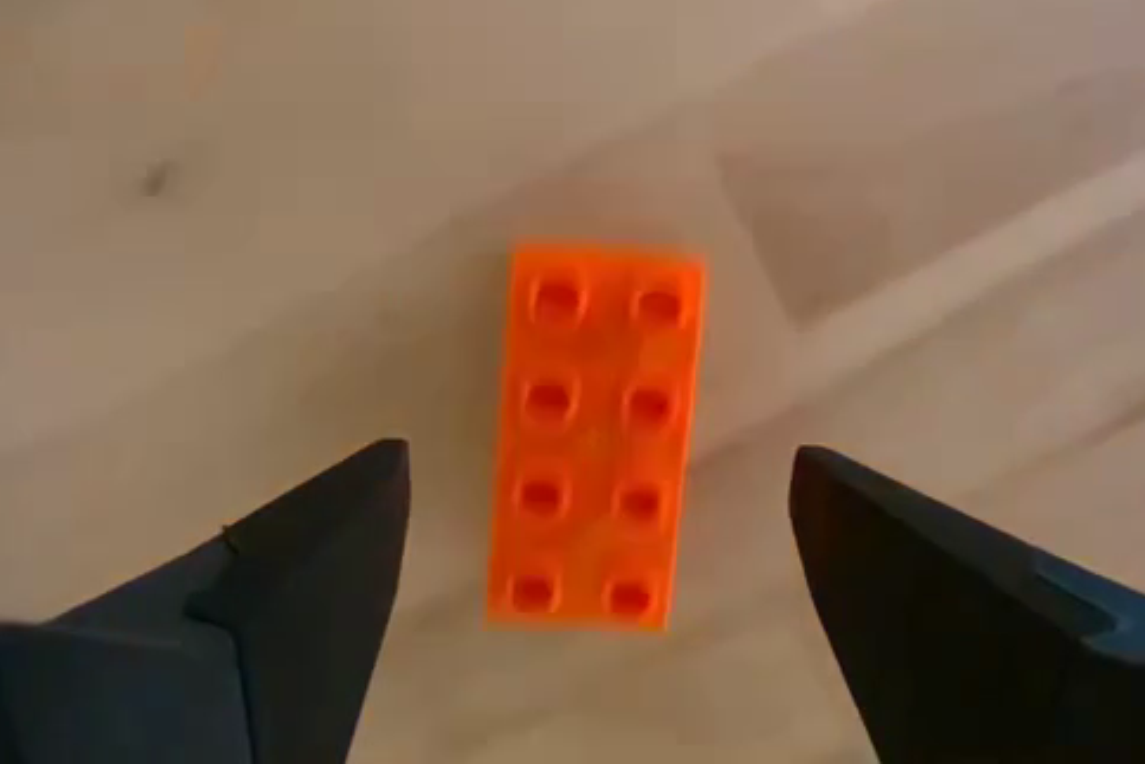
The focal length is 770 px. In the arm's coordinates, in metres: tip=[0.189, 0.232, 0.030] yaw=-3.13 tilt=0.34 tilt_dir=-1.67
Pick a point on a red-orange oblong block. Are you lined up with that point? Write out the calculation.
Red-orange oblong block: pixel (594, 434)
Going straight down, the gripper lands at: (586, 454)
Offset right in the picture ≈ 0.001 m
Offset up in the picture ≈ 0.004 m
Picture right, in the arm's axes = (cos(yaw), sin(yaw)) = (cos(-3.13), sin(-3.13)) = (-1.000, -0.012)
Picture up, in the arm's axes = (-sin(yaw), cos(yaw)) = (0.012, -1.000)
Move = offset right · picture right + offset up · picture up = 0.001 · (-1.000, -0.012) + 0.004 · (0.012, -1.000) = (-0.001, -0.004) m
Target = tip + move = (0.189, 0.232) + (-0.001, -0.004) = (0.188, 0.228) m
Length of the move = √((-0.001)² + (-0.004)²) = 0.004 m
Lined up (within 0.02 m)? 0.004 < 0.02, so yes
